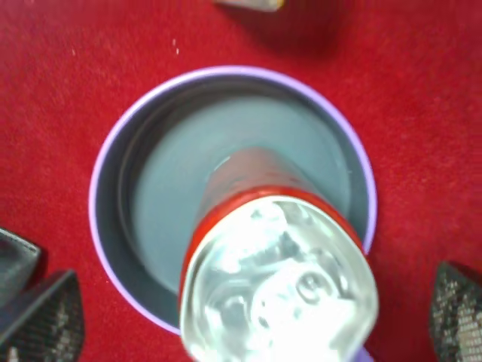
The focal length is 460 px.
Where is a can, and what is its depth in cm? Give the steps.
Location: (279, 286)
Endpoints: (186, 254), (364, 254)
Size in the image = 364 − 186 = 178 px
Actual size ≈ 4.7 cm
Distance = focal length × actual size ÷ size in the image = 460 × 4.7 ÷ 178 = 12.1 cm
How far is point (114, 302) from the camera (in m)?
0.282
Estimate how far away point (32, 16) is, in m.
0.246
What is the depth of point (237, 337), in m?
0.120
